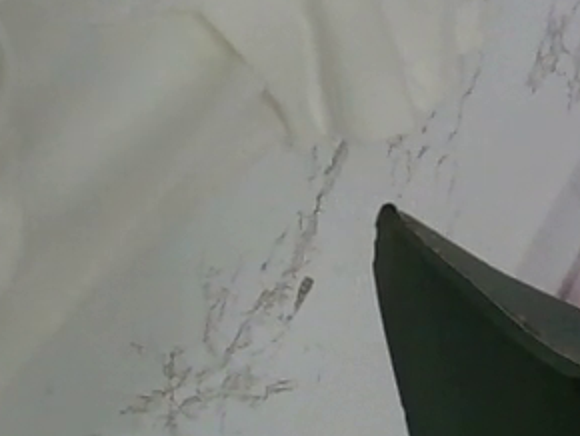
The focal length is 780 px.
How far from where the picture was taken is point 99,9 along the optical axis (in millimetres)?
229

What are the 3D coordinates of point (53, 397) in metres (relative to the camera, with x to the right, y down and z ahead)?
(-0.076, 0.057, 0.250)

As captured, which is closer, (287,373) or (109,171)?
(109,171)

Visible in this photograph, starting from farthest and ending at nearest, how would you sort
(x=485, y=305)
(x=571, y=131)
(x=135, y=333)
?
1. (x=571, y=131)
2. (x=135, y=333)
3. (x=485, y=305)

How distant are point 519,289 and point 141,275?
0.18m

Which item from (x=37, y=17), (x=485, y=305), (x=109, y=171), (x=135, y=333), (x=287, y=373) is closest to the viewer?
(x=485, y=305)

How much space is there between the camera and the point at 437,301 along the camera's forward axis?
0.381ft

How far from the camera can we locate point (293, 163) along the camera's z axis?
1.017 ft

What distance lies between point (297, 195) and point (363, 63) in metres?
0.06

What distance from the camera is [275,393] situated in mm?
327

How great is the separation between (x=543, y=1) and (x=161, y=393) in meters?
0.29

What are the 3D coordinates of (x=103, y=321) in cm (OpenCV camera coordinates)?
(-6.2, 3.4, 25.8)

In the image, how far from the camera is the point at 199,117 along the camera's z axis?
25.9 cm

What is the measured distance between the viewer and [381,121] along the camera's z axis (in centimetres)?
28.6

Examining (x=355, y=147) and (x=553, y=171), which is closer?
(x=355, y=147)

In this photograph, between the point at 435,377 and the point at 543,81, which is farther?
the point at 543,81

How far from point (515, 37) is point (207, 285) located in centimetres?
22.3

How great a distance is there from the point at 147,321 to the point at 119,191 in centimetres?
5.1

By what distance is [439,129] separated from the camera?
376mm

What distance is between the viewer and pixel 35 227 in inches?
8.94

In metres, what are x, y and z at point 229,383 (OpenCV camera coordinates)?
(-0.024, 0.062, 0.306)

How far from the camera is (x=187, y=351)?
0.944 feet

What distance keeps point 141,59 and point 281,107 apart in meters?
0.06
